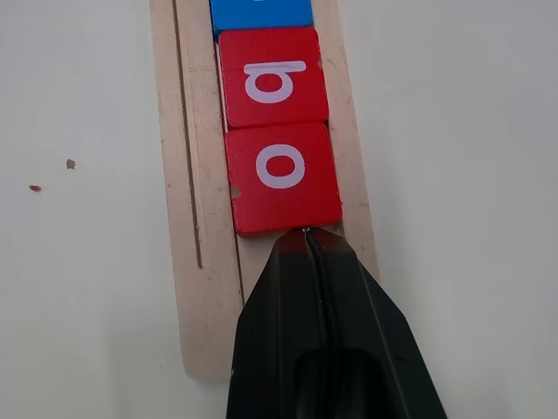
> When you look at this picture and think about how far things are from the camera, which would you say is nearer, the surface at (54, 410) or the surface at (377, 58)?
The surface at (54, 410)
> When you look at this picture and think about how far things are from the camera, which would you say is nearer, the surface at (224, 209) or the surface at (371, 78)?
The surface at (224, 209)
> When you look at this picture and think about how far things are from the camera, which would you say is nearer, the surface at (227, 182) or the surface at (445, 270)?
The surface at (227, 182)
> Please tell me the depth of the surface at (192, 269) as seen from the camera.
Approximately 10.6 centimetres
